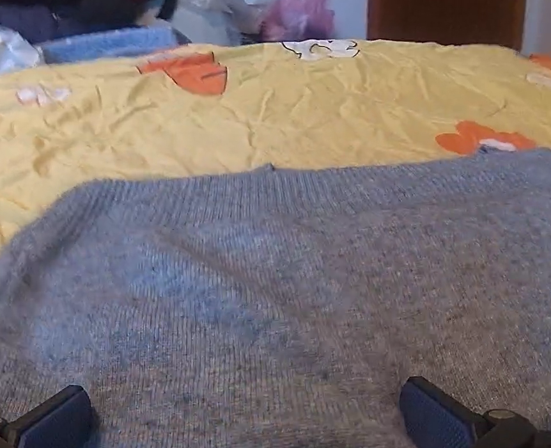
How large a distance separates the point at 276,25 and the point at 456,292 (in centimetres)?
193.4

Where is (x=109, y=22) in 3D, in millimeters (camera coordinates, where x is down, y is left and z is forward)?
(-673, 527, 1404)

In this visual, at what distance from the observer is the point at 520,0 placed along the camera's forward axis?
2.163 meters

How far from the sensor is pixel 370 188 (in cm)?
26.1

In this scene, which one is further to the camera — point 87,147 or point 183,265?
point 87,147

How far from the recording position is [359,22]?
2228mm

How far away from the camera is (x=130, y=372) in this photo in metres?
0.150

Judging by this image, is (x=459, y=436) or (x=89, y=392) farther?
(x=89, y=392)

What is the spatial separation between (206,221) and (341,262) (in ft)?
0.238

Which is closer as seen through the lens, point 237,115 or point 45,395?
point 45,395

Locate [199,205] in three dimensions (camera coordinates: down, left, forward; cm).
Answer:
(-1.0, 3.9, 24.4)

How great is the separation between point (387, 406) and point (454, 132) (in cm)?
29.5

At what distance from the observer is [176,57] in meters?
0.559

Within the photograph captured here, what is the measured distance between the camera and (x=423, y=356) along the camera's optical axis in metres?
0.156

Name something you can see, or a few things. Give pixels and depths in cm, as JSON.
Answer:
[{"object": "bedspread", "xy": [126, 131], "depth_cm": 36.5}]

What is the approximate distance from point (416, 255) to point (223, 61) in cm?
40.7

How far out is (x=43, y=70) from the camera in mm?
545

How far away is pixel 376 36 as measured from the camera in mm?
2234
